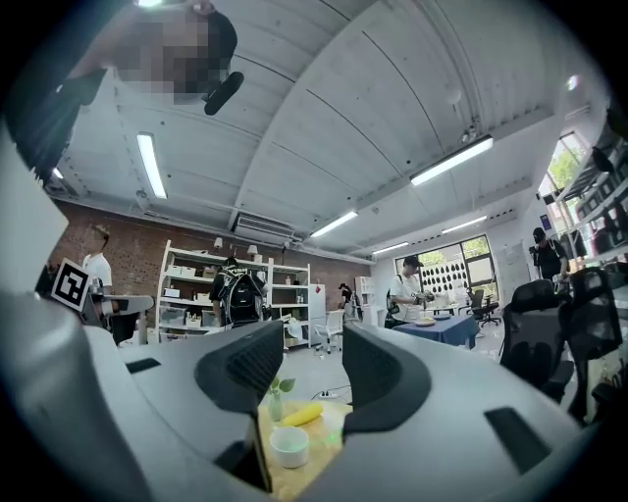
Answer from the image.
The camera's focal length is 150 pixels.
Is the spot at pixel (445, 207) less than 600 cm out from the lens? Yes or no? yes
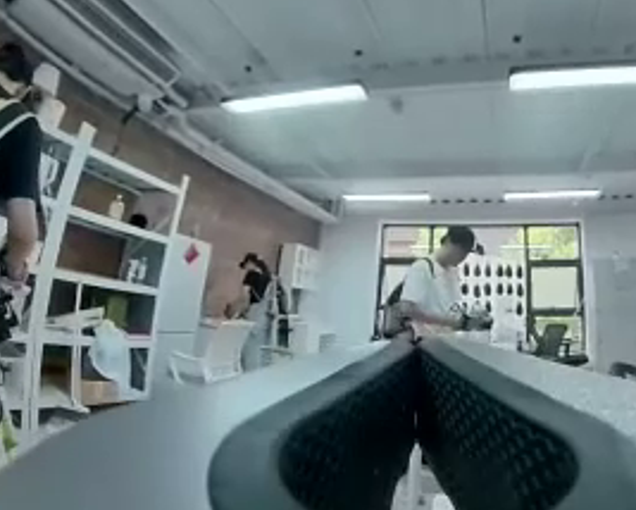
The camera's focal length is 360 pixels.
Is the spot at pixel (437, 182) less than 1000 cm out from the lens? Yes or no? yes
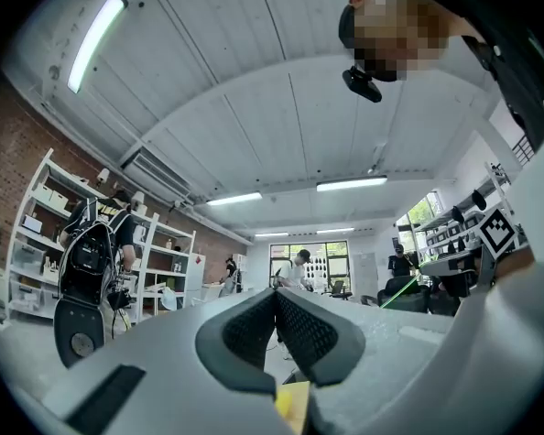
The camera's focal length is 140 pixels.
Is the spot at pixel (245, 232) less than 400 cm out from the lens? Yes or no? no
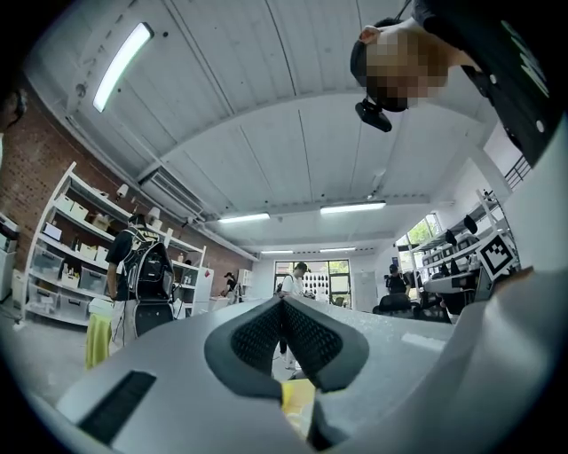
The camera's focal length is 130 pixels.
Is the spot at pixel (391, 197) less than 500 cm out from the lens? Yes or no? yes
